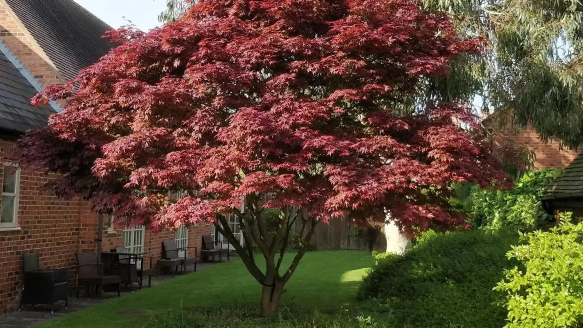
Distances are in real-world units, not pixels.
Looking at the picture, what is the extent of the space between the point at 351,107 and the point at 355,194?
174 cm

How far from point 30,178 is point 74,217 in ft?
6.27

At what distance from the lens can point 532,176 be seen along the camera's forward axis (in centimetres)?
1472

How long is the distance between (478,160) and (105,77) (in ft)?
16.3

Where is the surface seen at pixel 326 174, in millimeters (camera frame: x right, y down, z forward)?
(423, 118, 8234)

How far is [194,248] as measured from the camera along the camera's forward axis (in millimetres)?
21727

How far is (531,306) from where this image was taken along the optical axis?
8071 mm

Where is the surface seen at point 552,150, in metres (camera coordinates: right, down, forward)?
(7.16, -0.38, 19.03)

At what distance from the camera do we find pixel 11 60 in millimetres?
13255

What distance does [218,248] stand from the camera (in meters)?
23.3

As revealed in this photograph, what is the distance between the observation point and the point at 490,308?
9.59 metres

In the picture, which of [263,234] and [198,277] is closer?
[263,234]

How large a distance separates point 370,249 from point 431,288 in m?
14.0

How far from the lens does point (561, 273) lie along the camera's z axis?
7.83 m

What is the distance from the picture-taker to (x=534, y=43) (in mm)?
12676

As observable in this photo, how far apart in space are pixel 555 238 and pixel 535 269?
0.62 metres

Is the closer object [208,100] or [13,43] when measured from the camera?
[208,100]

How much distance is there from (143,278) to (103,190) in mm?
7984

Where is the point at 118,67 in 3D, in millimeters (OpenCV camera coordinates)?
(-2209, -1228, 8614)

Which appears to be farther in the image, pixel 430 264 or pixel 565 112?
pixel 565 112

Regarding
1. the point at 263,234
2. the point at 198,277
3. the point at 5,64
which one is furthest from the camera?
the point at 198,277

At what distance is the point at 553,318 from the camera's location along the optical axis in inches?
312

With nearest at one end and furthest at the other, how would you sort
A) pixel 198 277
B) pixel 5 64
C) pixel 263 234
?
1. pixel 263 234
2. pixel 5 64
3. pixel 198 277
